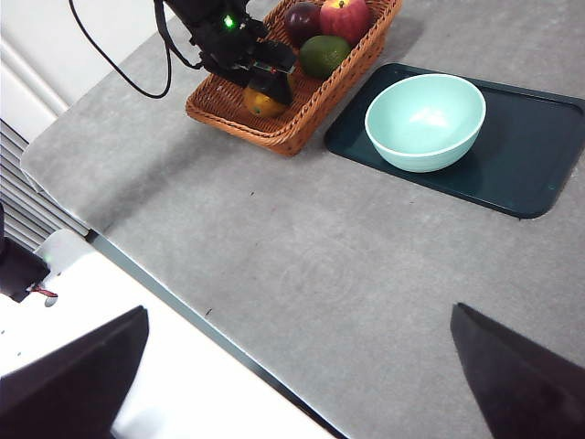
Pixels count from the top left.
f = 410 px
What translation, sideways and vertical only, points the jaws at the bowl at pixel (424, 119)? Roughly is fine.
Right by 147 millimetres, up by 5 millimetres.

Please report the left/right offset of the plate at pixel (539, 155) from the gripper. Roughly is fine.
Right by 247 millimetres.

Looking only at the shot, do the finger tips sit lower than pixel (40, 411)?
Nope.

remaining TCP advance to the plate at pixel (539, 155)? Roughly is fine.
317 millimetres.

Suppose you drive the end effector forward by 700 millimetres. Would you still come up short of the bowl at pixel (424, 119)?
Nope.

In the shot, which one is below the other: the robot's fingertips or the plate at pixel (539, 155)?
The robot's fingertips.

